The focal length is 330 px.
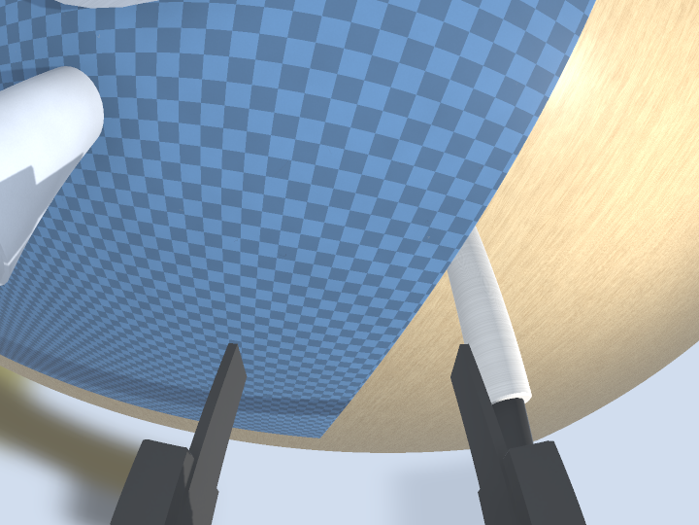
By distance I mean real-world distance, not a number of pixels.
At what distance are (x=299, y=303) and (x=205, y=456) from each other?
8.11 inches

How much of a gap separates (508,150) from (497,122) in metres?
0.020

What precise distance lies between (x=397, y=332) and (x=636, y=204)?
135.3 centimetres

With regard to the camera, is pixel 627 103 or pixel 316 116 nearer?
pixel 316 116

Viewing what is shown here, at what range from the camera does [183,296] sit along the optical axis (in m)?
0.270

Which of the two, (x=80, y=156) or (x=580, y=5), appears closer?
(x=580, y=5)

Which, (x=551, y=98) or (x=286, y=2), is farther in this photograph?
(x=551, y=98)

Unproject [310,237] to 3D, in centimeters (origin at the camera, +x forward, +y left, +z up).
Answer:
(22.1, 2.6, 1.7)

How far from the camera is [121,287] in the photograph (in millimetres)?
263

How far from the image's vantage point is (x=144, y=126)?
0.510 feet

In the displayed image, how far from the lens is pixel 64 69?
0.375ft

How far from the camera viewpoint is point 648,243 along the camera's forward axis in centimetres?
115.2

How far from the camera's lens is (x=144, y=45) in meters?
0.121

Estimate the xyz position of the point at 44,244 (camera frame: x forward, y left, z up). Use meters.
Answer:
(0.220, 0.286, 0.017)

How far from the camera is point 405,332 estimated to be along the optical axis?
1.610 meters

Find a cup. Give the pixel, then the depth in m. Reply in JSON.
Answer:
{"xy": [41, 150], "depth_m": 0.096}

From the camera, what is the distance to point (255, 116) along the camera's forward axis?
15.8 cm

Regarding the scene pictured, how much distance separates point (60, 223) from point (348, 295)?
0.254 meters
